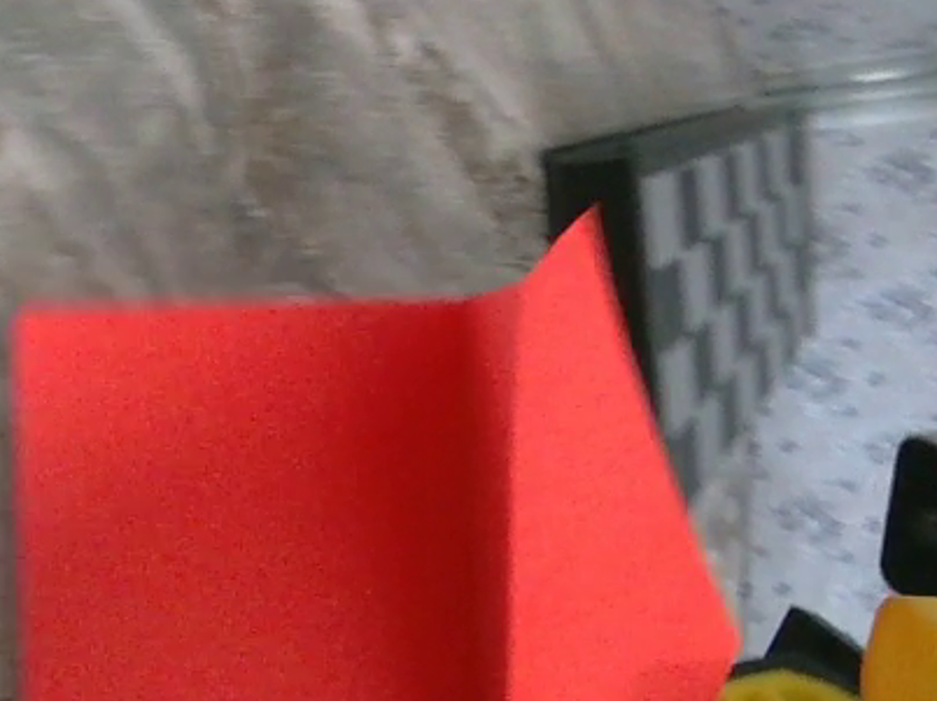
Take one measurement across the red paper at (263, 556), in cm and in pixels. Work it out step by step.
Physical span ≈ 12.5 cm
Opposite edges: (22, 567), (692, 537)
Span in pixels = √((692 - 22)² + (567 - 537)²) = 671 px
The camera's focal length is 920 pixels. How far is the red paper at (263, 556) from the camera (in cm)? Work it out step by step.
Distance from the camera = focal length × physical span / span in pixels = 920 × 12.5 / 671 = 17.1 cm
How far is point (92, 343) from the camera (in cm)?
17.1
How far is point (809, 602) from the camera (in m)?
0.71
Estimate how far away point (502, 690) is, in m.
0.15
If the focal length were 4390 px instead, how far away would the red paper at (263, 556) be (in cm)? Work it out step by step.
Distance from the camera = focal length × physical span / span in pixels = 4390 × 12.5 / 671 = 81.8 cm
